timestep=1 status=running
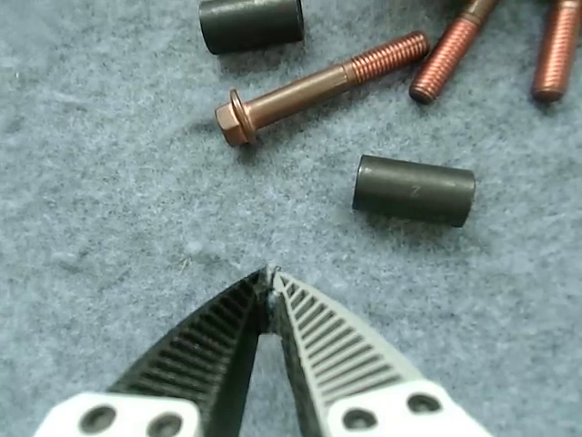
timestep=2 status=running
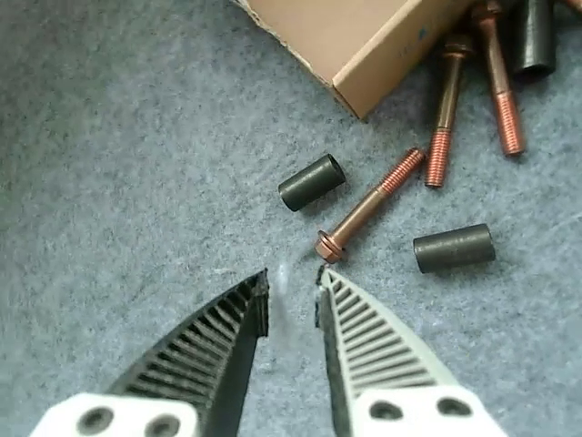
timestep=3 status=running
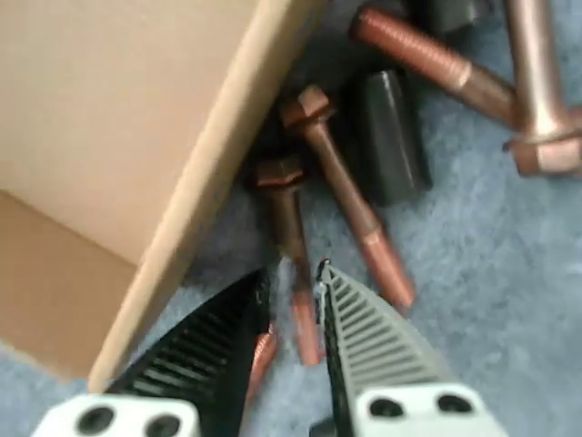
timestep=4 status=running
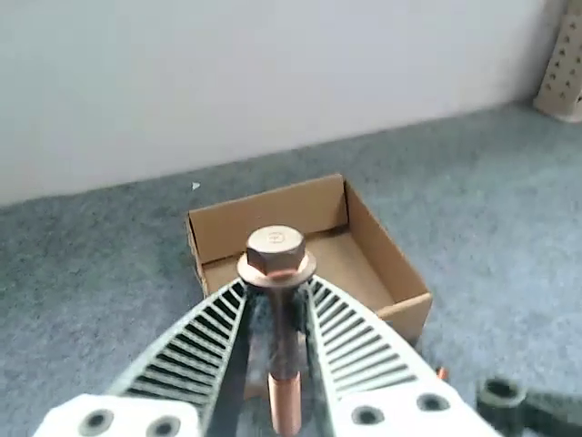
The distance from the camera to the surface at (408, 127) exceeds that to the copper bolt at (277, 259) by 17.7 inches.
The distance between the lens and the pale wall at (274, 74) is 17.9 inches.
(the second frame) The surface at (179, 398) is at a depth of 3.2 inches.
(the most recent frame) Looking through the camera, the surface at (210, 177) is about 19.0 inches away.
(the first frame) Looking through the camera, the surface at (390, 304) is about 5.3 inches away.
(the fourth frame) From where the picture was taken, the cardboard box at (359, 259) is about 15.2 inches away.
